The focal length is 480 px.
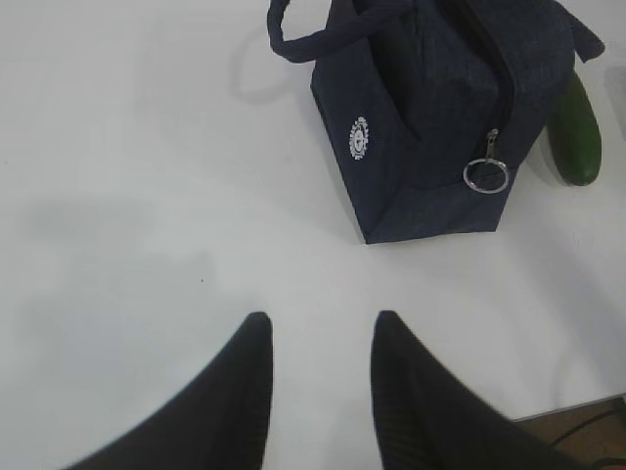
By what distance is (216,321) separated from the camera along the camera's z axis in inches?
13.77

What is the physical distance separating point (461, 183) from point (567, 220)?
5.97 inches

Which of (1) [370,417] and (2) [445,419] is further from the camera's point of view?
(1) [370,417]

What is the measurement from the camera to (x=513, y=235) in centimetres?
41.1

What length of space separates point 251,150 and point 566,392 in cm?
31.7

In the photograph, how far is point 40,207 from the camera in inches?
15.53

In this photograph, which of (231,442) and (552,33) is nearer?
(231,442)

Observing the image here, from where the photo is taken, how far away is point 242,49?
0.528 metres

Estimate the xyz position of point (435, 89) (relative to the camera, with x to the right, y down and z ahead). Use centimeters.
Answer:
(7.1, -7.5, 28.0)

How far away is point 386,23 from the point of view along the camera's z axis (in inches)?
11.53

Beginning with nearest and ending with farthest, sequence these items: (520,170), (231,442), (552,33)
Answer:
(231,442) → (552,33) → (520,170)

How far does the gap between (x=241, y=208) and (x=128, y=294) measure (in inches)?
4.40

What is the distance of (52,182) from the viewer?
0.409m

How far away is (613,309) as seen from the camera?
1.240 feet

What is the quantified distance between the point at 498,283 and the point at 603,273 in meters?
0.091

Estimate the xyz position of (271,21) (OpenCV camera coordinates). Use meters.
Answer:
(-0.031, -0.149, 0.365)

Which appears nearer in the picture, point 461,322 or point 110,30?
point 461,322

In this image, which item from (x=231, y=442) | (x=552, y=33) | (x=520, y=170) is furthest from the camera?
(x=520, y=170)

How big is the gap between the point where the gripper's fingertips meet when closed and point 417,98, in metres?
0.208

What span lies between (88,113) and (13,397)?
26.0cm

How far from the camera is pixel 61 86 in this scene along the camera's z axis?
0.474 meters

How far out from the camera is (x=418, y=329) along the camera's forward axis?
0.357m

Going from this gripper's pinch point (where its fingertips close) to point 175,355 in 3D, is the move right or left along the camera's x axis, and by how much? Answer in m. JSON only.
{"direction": "left", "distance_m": 0.097}

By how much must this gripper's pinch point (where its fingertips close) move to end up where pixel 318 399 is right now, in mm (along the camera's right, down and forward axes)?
(1, 89, 204)

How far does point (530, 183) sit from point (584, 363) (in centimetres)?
16.7

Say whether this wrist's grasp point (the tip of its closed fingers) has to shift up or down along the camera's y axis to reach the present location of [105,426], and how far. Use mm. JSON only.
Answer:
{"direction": "down", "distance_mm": 98}

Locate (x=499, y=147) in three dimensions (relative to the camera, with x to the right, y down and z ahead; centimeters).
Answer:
(12.1, -4.7, 31.4)
